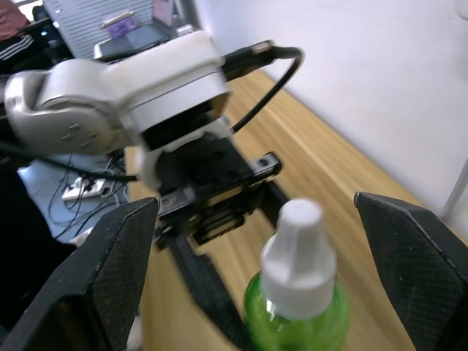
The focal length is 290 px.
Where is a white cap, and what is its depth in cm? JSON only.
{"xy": [297, 256], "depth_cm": 8.9}
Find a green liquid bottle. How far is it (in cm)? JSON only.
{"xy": [296, 303], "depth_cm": 9.5}
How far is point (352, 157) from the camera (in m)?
0.349
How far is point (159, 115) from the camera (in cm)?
11.6
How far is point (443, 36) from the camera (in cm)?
21.4
